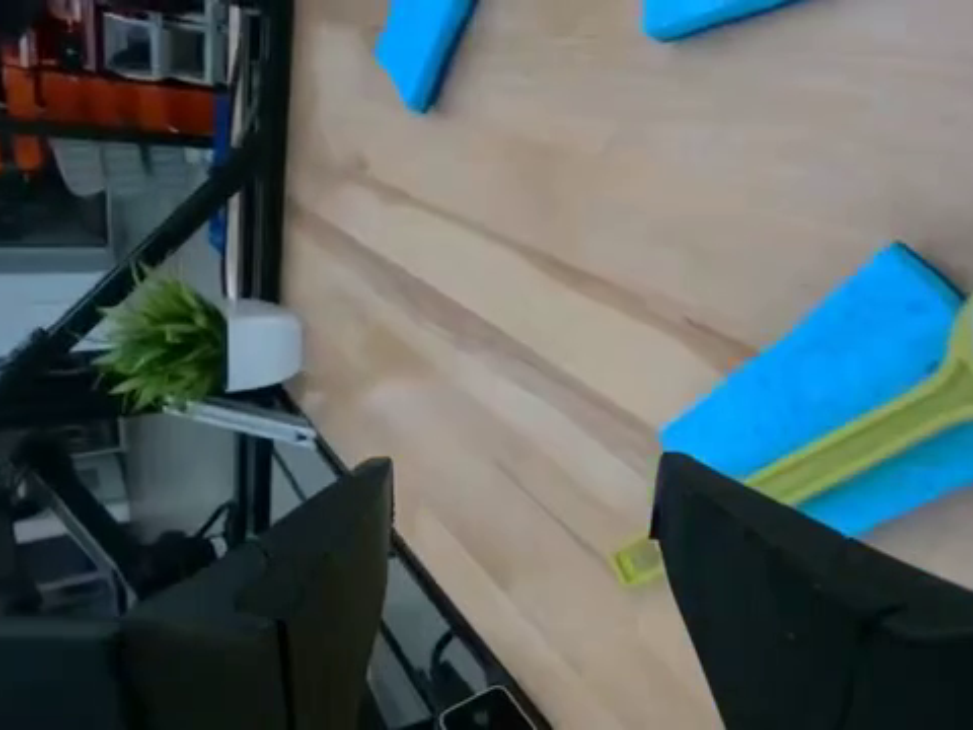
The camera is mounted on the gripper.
distance from fingertips to the handle near column 949, row 402	119 millimeters
the blue sponge near column 864, row 347 left/right of gripper	right
gripper advance to level with the blue sponge near column 864, row 347	76 millimeters
